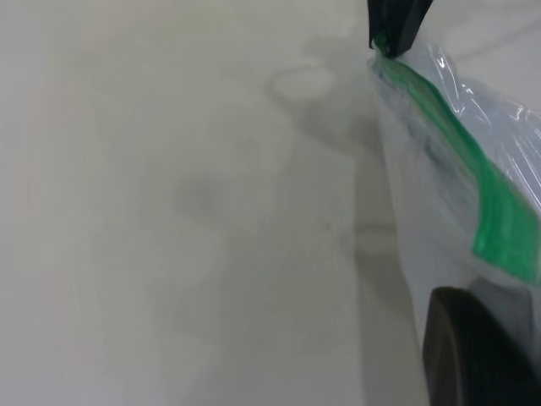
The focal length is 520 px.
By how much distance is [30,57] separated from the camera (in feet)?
1.602

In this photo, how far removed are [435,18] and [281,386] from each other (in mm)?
321

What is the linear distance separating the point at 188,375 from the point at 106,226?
13.1 cm

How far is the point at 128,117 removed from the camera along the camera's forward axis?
1.419 feet

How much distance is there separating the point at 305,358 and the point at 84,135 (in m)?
0.260

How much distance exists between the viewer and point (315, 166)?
1.245 feet

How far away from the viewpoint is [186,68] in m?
0.452

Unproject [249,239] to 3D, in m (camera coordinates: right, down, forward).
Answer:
(-0.018, 0.021, 0.357)

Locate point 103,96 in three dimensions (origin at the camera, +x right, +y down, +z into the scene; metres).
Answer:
(-0.149, -0.097, 0.449)

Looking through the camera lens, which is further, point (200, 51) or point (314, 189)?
point (200, 51)

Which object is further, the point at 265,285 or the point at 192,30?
the point at 192,30

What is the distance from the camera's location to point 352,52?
0.431 metres

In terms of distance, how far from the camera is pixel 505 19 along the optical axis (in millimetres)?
423

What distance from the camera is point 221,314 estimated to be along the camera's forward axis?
1.090 feet

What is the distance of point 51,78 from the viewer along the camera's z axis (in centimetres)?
47.0

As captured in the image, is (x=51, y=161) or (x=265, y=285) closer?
(x=265, y=285)

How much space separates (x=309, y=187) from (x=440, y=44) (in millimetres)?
165

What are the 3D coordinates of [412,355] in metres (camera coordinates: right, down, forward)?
(0.079, 0.084, 0.300)

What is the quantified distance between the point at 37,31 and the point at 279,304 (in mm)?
374

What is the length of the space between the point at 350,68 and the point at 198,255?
0.197m

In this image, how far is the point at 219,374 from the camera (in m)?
0.312
